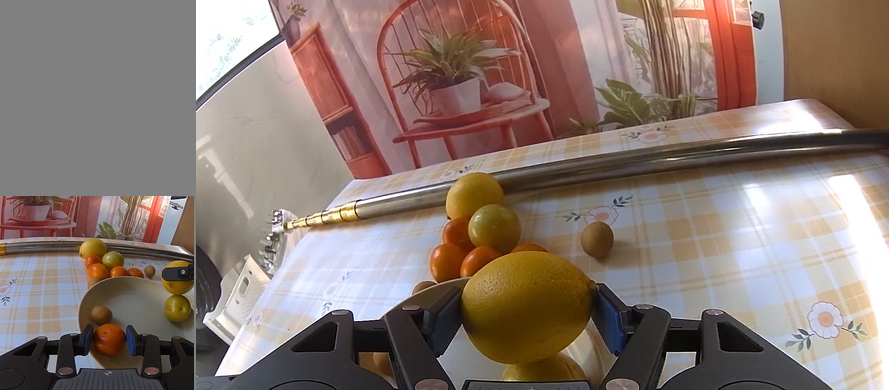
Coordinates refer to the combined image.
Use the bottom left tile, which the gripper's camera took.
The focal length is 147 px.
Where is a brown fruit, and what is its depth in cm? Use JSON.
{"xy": [102, 315], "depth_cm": 18.6}
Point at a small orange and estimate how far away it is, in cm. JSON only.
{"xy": [109, 340], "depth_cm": 13.3}
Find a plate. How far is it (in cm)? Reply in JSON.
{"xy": [131, 298], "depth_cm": 25.3}
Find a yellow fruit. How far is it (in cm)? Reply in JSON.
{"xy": [177, 308], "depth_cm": 20.1}
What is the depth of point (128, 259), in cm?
38.3
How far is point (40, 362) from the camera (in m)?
0.07
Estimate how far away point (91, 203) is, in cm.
63.5
